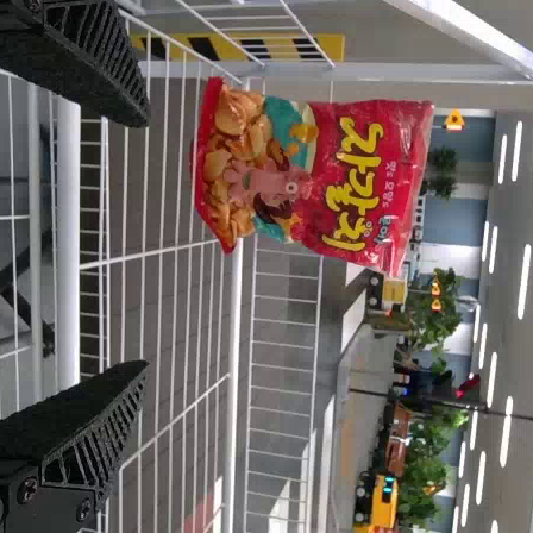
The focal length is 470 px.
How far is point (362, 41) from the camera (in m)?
1.467
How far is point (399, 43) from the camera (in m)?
1.441
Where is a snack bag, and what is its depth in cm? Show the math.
Location: (325, 176)
Opposite edges: (198, 160), (418, 190)
Size in the image = √((418 - 198)² + (190 - 160)²) = 222 px
Real size ≈ 21.0 cm
Depth = focal length × real size / size in the image = 470 × 21.0 / 222 = 44.5 cm
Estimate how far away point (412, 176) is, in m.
0.451
